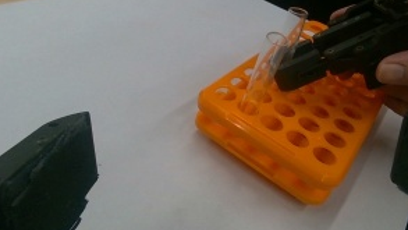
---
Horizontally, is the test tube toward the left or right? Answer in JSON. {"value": "right"}
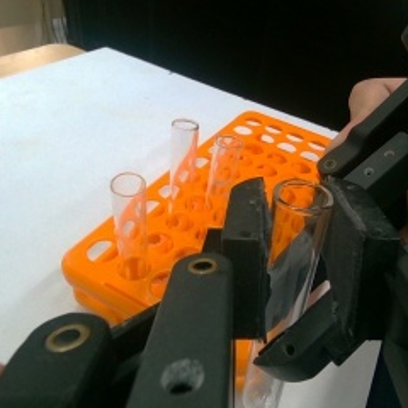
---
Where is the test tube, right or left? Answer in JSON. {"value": "left"}
